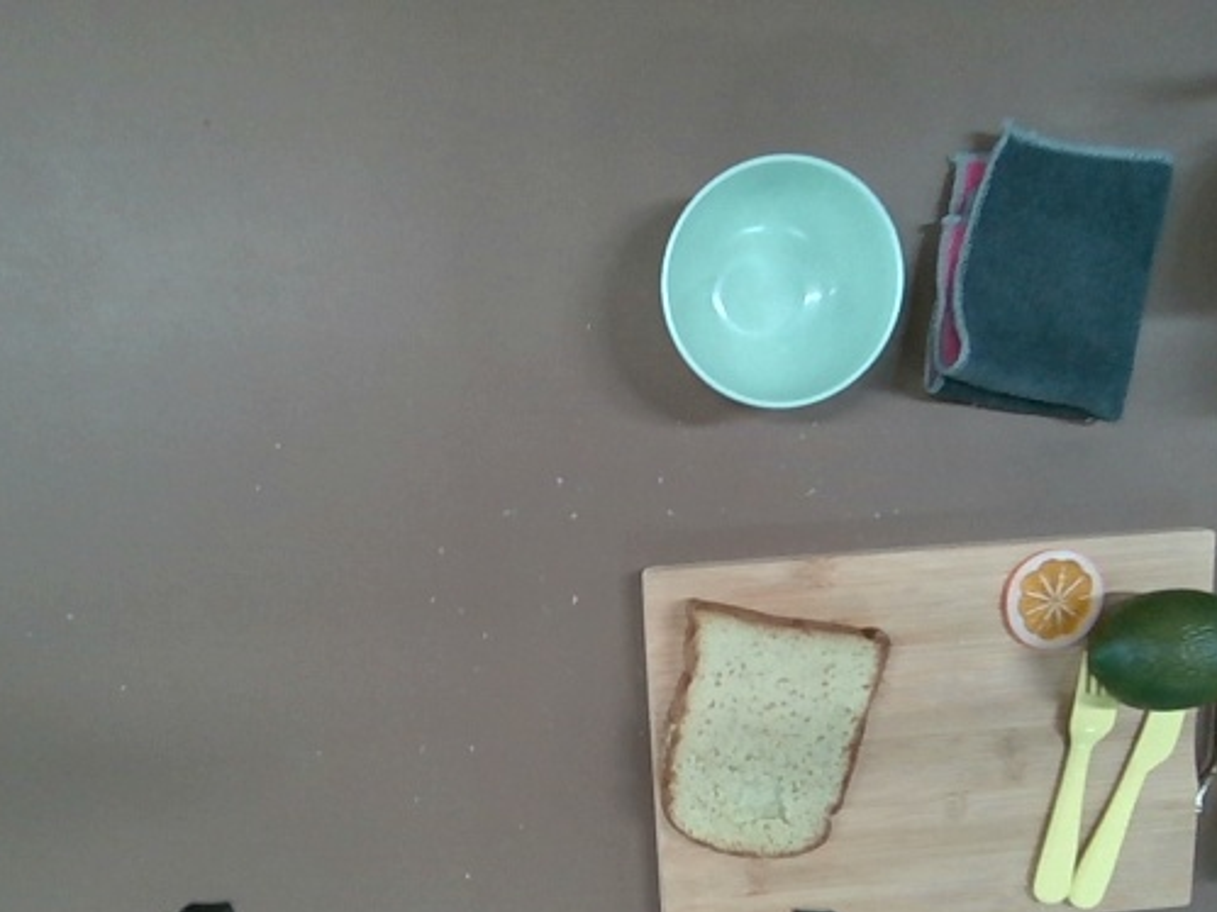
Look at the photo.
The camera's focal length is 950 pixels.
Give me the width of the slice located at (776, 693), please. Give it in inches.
The true width of the slice located at (776, 693) is 4.3 in.
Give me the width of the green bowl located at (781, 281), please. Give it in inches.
The true width of the green bowl located at (781, 281) is 4.7 in.
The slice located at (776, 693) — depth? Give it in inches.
The z-distance from the camera to the slice located at (776, 693) is 20.6 in.
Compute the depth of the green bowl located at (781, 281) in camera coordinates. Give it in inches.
The green bowl located at (781, 281) is at a depth of 19.7 in.
